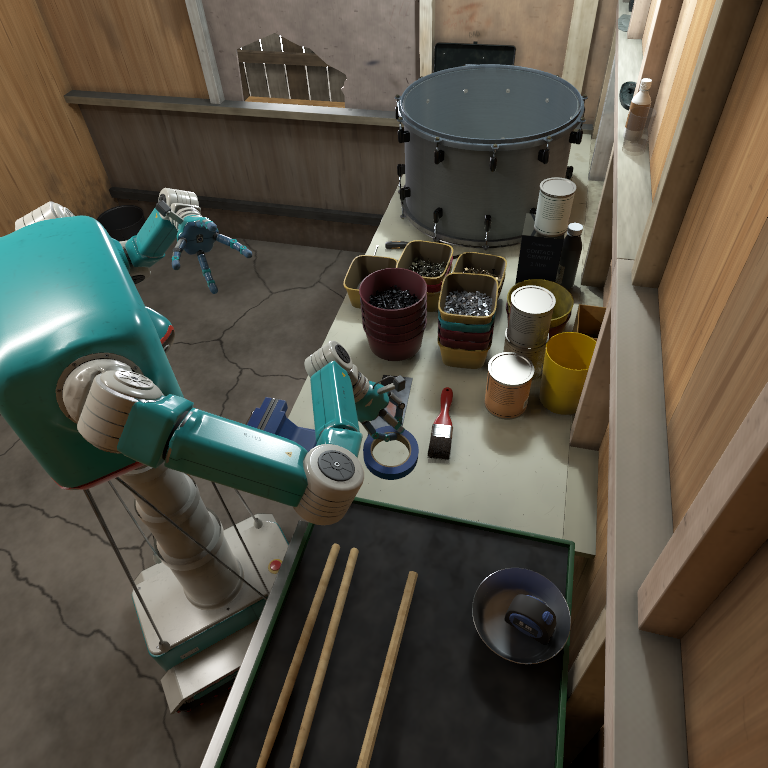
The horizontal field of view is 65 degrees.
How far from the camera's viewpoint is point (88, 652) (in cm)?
189.8

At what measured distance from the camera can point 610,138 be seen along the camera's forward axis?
83.15 inches

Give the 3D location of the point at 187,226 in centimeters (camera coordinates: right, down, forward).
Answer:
(-39.6, -31.8, 121.6)

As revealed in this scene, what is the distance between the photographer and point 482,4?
7.509 feet

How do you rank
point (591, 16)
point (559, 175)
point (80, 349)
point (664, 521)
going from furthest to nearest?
point (591, 16), point (559, 175), point (80, 349), point (664, 521)

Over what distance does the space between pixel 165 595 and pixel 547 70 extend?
2.35 meters

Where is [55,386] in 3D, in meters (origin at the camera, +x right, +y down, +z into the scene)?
(-0.471, 0.004, 0.865)

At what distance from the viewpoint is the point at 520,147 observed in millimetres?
1719

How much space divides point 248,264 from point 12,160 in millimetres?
1151

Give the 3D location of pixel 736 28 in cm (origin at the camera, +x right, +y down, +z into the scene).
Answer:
(44.4, -44.8, 76.0)

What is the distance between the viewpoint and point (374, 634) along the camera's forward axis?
0.95m

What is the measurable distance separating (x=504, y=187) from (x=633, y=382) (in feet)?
3.57

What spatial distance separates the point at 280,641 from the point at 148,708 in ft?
3.71

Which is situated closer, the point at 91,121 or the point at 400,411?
the point at 400,411

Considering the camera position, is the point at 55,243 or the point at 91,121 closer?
the point at 55,243

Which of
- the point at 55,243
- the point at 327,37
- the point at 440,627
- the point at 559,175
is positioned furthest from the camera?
the point at 327,37

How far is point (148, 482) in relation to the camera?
4.263 ft

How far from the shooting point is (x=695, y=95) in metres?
0.83

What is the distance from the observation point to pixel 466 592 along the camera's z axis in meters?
0.99

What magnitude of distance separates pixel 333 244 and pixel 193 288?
780 mm

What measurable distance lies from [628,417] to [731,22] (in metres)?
0.52

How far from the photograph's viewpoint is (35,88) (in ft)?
9.20
